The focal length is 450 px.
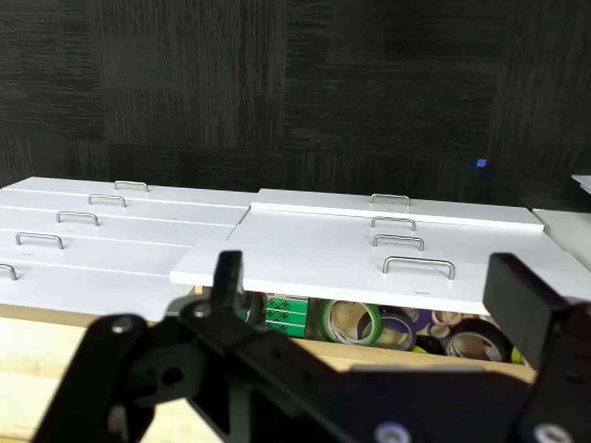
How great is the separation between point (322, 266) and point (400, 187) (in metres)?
0.767

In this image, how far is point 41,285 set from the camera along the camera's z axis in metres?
0.817

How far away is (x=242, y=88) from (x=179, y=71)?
20.8 cm

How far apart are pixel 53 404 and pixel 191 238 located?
3.243ft

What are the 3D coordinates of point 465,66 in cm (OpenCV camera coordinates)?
(47.8, -43.8, 129.1)

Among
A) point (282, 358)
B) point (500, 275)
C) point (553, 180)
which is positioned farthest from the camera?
point (553, 180)

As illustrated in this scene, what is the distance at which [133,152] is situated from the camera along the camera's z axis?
60.17 inches

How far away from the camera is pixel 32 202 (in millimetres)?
1243

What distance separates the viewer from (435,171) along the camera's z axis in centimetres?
140.3

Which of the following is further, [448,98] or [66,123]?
[66,123]

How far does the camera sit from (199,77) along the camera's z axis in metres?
1.408

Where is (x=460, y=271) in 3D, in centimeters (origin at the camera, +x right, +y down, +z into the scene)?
(26.9, 8.1, 74.4)

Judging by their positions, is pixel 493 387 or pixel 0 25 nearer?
pixel 493 387

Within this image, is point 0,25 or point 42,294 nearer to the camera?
point 42,294

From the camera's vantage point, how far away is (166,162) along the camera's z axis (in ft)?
5.001

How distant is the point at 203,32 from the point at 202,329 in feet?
4.631

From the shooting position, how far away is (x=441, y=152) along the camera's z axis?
1.382 metres

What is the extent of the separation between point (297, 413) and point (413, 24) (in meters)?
1.369

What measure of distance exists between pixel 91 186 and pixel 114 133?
21.5 centimetres

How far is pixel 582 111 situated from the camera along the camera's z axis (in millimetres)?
1289

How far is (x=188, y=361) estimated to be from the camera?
4.41 inches

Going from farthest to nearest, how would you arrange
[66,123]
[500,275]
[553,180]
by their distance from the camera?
[66,123]
[553,180]
[500,275]

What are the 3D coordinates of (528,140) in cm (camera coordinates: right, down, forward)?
(67.5, -23.5, 133.6)
